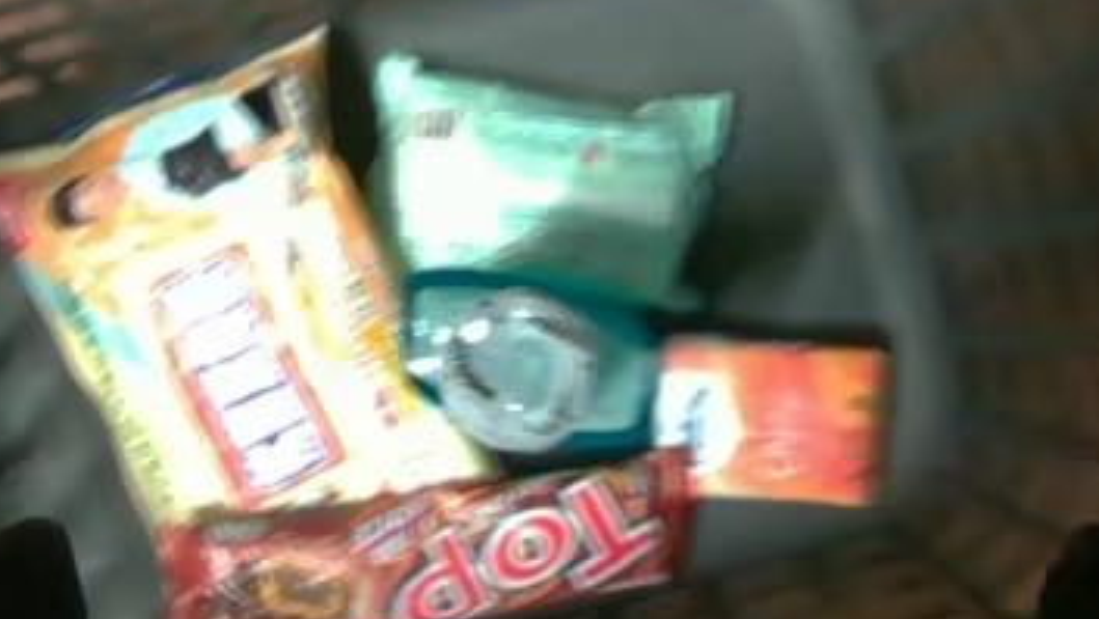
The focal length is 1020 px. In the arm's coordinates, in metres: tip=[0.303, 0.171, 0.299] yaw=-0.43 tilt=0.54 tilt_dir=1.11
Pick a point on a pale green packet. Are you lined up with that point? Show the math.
Pale green packet: at (530, 178)
Where the gripper would land: (538, 437)
Offset right in the image ≈ -0.003 m
Offset up in the image ≈ 0.070 m
Image right, in the arm's axes = (cos(yaw), sin(yaw)) = (cos(-0.43), sin(-0.43)) = (0.909, -0.417)
Image up, in the arm's axes = (-sin(yaw), cos(yaw)) = (0.417, 0.909)
Move = offset right × image right + offset up × image up = -0.003 × (0.909, -0.417) + 0.070 × (0.417, 0.909) = (0.026, 0.065) m
New position = tip + move = (0.303, 0.171) + (0.026, 0.065) = (0.329, 0.236) m
Distance to move = √(0.026² + 0.065²) = 0.070 m
Lined up (within 0.02 m)? 0.070 ≥ 0.02, so no
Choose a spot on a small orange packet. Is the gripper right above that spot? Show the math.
Small orange packet: at (773, 405)
Where the gripper would land: (538, 437)
Offset right in the image ≈ 0.083 m
Offset up in the image ≈ -0.007 m, ignoring height (the point only appears above the landing spot because of the viewpoint)
Image right, in the arm's axes = (cos(yaw), sin(yaw)) = (cos(-0.43), sin(-0.43)) = (0.909, -0.417)
Image up, in the arm's axes = (-sin(yaw), cos(yaw)) = (0.417, 0.909)
Move = offset right × image right + offset up × image up = 0.083 × (0.909, -0.417) + (-0.007) × (0.417, 0.909) = (0.073, -0.041) m
New position = tip + move = (0.303, 0.171) + (0.073, -0.041) = (0.376, 0.130) m
Distance to move = √(0.073² + (-0.041)²) = 0.084 m
Lined up (within 0.02 m)? 0.084 ≥ 0.02, so no
